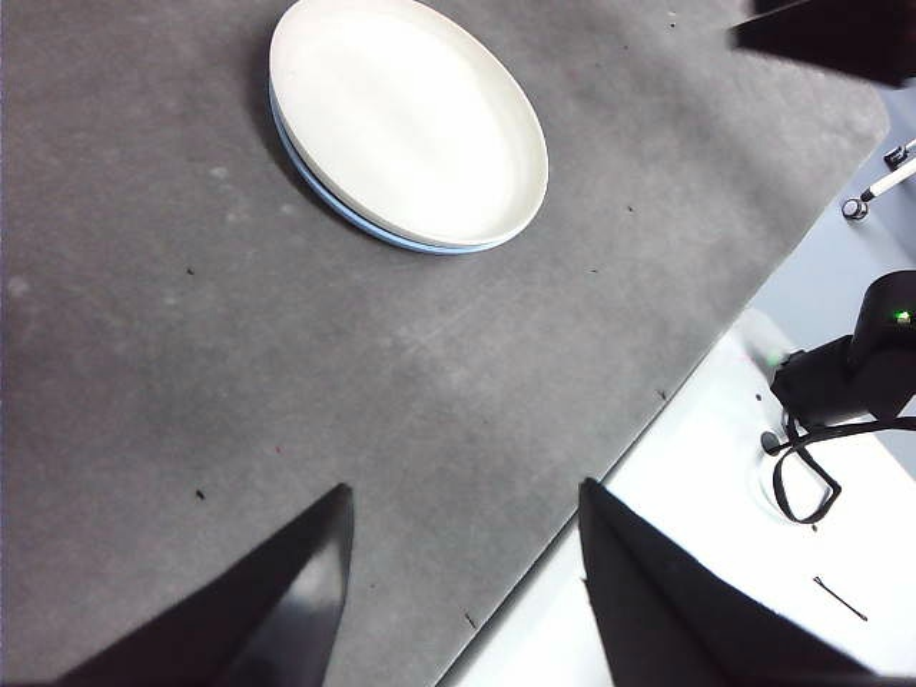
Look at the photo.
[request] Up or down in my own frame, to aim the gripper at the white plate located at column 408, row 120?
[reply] You'd move up.
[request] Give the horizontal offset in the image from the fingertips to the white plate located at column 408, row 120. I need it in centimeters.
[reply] Should be 4.4 cm to the left.
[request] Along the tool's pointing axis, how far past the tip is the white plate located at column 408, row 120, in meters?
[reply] 0.386 m in the pointing direction.
